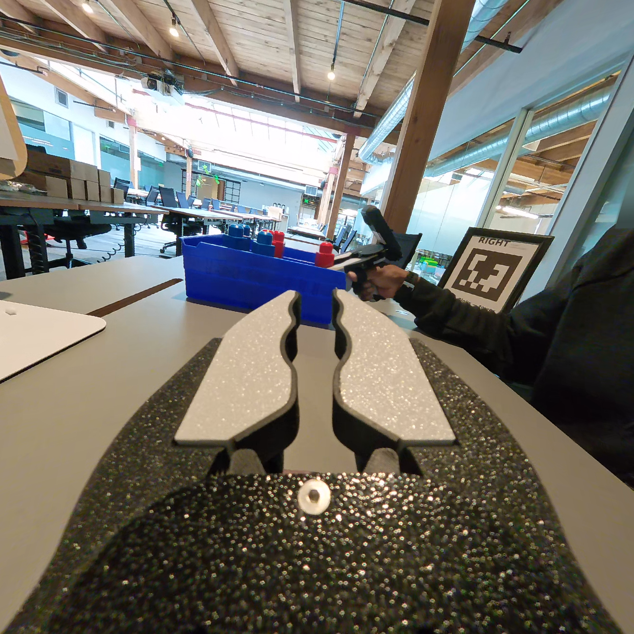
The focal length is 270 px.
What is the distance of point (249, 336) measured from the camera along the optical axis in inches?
3.78

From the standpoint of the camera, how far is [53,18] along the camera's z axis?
4.376 m

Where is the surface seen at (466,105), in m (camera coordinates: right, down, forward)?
(1.994, -2.816, 3.542)

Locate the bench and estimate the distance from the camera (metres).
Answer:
(103,377), 0.242 metres

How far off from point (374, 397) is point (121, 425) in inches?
8.32

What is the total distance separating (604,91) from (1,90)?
134.09 inches

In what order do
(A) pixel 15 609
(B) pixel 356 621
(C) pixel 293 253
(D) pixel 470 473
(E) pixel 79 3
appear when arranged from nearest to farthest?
(B) pixel 356 621 → (D) pixel 470 473 → (A) pixel 15 609 → (C) pixel 293 253 → (E) pixel 79 3

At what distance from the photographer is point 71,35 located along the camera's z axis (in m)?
4.378

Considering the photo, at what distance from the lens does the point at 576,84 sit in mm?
2063

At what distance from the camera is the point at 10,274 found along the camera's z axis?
1774 mm

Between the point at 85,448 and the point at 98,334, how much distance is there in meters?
0.176

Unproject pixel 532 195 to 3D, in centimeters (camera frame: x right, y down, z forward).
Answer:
(249.6, -140.6, 308.2)

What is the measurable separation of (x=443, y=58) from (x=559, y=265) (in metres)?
1.556

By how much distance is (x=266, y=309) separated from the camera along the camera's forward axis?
11.1 centimetres

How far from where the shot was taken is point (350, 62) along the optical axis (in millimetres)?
4199

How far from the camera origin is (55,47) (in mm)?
4562

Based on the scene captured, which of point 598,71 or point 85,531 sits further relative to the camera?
point 598,71

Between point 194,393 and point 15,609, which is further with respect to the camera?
point 15,609
